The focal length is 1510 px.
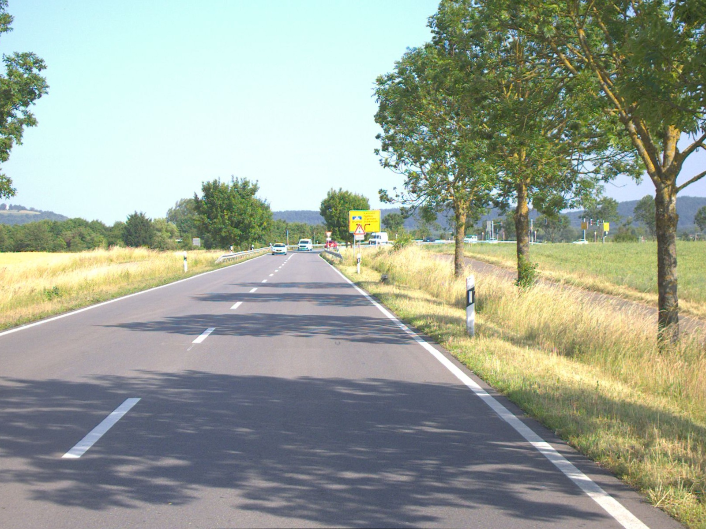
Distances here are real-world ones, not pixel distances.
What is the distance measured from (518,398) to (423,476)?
500 cm

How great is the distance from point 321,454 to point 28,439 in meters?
2.35

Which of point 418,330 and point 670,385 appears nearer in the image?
point 670,385

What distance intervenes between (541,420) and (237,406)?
287cm

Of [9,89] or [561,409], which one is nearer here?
[561,409]

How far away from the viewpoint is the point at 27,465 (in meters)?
10.2

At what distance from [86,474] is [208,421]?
2918 millimetres

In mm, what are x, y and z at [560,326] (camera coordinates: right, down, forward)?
(3784, 1130, 27669)

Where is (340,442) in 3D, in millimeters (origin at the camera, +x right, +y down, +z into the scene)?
(-95, 1340, 11451)

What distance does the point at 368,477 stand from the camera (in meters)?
9.77

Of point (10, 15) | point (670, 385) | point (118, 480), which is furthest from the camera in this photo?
point (10, 15)

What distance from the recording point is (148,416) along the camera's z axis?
1309cm

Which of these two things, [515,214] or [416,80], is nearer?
[416,80]

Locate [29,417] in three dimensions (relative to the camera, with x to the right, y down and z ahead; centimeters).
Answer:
(-280, 131, 1305)

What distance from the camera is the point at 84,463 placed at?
10.3 m

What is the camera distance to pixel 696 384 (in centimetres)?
1750

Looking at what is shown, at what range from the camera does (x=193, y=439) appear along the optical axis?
11543mm

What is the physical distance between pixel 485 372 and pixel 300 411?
178 inches

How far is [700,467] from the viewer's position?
10338 millimetres

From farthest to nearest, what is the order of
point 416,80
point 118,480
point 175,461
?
point 416,80
point 175,461
point 118,480

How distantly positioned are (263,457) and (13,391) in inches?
205

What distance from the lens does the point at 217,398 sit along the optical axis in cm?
1454

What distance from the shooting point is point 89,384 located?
15.9 metres
